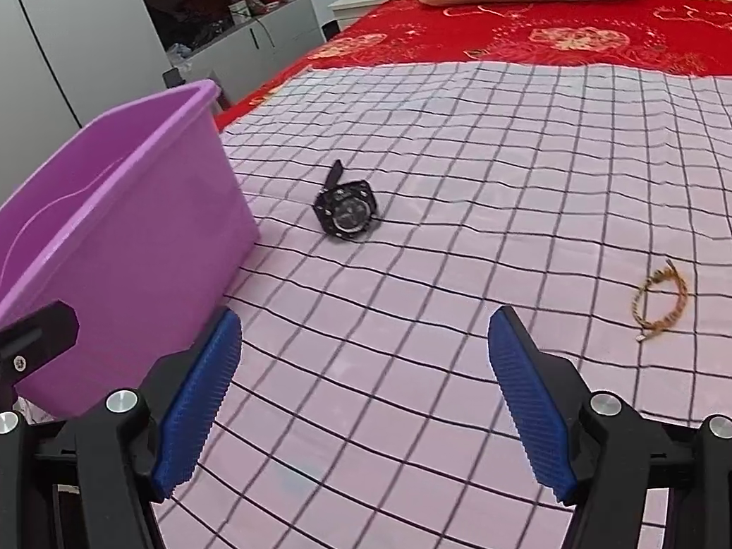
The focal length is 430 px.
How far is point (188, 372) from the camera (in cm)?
8.3
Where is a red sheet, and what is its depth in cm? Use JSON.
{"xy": [693, 20], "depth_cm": 73.2}
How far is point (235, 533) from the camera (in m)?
0.233
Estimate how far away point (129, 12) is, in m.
1.451
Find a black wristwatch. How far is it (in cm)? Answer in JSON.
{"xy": [345, 208], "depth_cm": 44.5}
